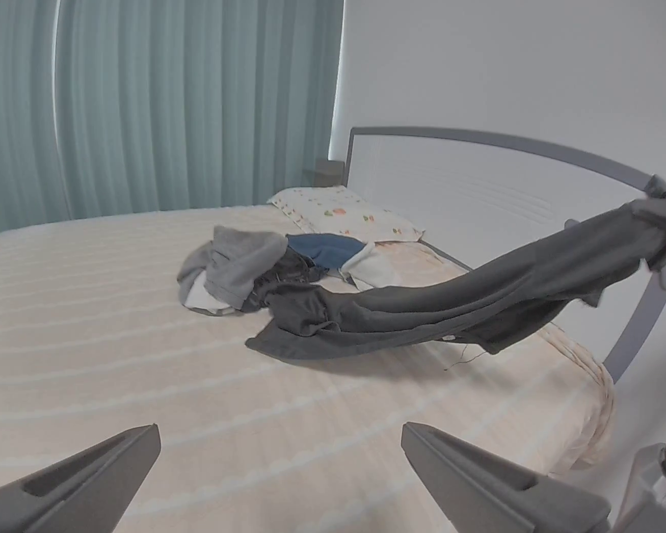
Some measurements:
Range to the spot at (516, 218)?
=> about 70.1 cm
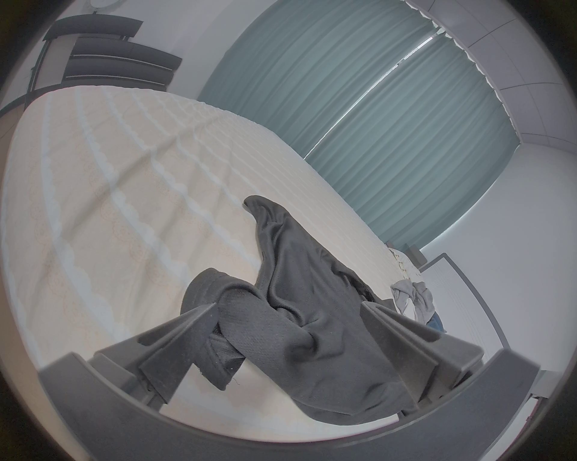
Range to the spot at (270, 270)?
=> about 19.1 cm
